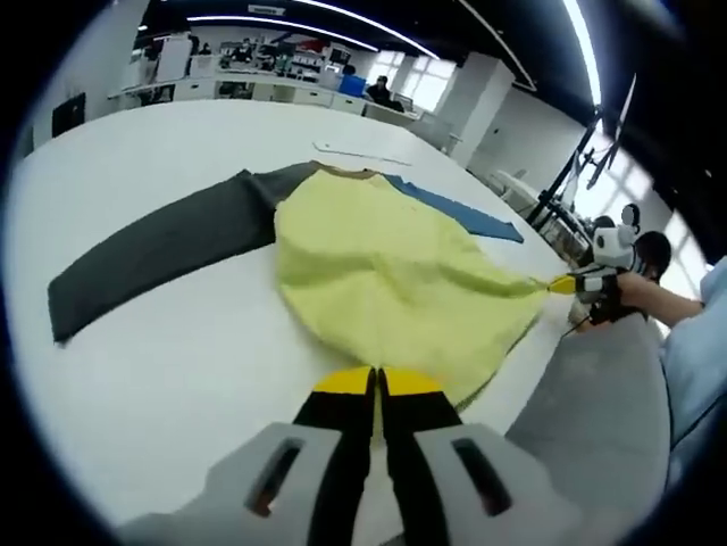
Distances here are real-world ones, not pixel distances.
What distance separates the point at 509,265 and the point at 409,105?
3985 millimetres

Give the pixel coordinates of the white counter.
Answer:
(159, 341)

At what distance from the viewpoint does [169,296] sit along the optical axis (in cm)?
14.0

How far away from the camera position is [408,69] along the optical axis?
15.429 ft

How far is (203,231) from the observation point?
0.651 feet

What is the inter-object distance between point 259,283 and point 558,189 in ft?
3.839

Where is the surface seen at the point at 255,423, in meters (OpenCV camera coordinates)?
(-0.075, 0.099, 0.113)

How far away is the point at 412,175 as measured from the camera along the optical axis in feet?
1.826

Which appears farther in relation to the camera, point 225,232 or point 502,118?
point 502,118

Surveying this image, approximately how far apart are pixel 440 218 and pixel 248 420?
38.1 centimetres

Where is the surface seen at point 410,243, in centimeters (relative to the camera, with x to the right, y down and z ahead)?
(4.5, -2.8, 29.7)

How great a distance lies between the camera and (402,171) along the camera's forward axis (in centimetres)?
55.0

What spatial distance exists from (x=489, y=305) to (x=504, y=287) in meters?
0.047

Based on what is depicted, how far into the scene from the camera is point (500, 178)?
6.971 ft

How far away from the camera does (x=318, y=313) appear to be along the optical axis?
179 mm

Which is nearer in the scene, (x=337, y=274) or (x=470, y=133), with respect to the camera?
(x=337, y=274)

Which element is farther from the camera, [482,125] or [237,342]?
[482,125]

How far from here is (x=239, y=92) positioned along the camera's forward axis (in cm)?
296.2
